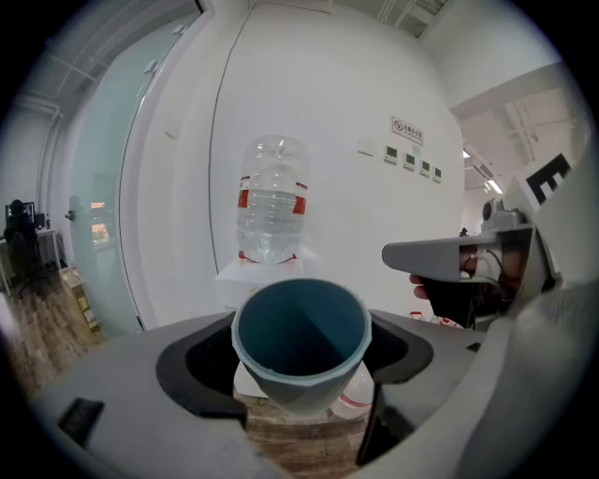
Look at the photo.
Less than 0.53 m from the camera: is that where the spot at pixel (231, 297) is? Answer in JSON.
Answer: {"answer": true}
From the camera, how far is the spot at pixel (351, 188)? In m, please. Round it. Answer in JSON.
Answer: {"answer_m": 0.67}
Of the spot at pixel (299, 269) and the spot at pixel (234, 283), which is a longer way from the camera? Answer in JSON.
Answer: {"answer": "spot at pixel (299, 269)"}
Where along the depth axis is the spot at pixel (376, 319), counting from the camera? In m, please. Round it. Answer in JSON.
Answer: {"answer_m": 0.06}
